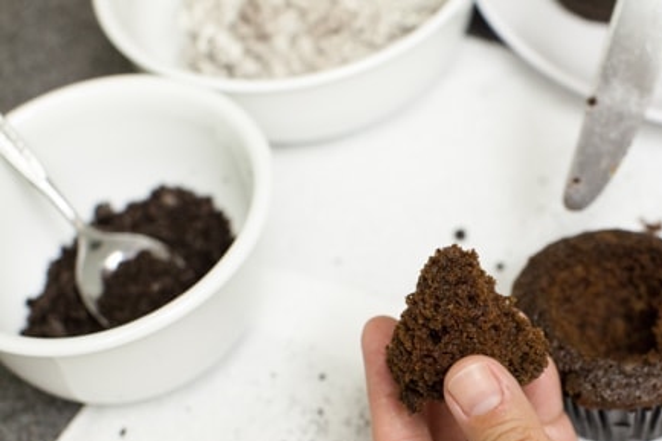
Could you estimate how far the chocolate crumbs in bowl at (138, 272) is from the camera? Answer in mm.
511 mm

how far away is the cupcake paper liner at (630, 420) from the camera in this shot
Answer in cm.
48.4 cm

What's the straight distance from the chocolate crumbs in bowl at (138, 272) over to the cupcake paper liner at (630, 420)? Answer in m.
0.173 m

